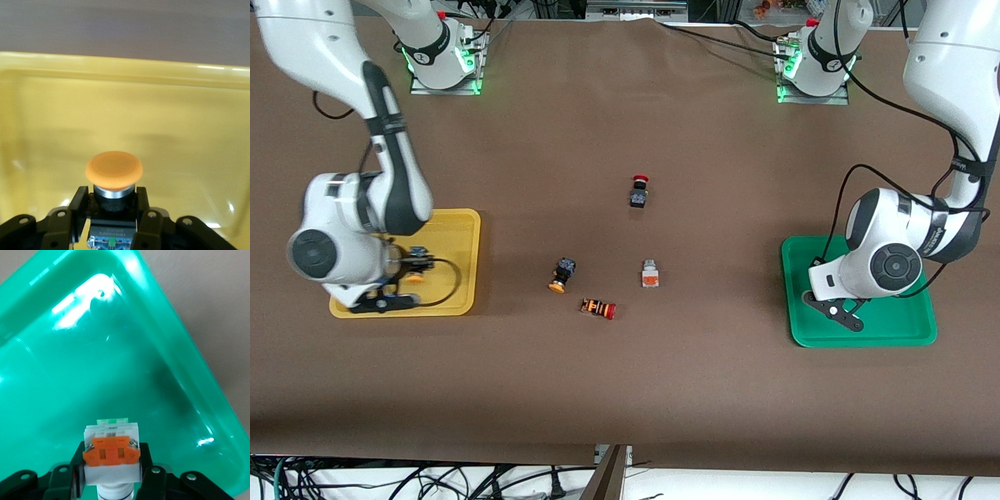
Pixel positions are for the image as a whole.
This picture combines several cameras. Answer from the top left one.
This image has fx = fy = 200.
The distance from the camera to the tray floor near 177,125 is 0.22 m.
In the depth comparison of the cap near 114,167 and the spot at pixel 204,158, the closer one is the cap near 114,167.
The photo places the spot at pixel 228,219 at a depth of 0.27 m.
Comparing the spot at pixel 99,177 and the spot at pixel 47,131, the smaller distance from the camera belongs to the spot at pixel 99,177.
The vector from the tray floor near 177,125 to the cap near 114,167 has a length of 0.11 m.
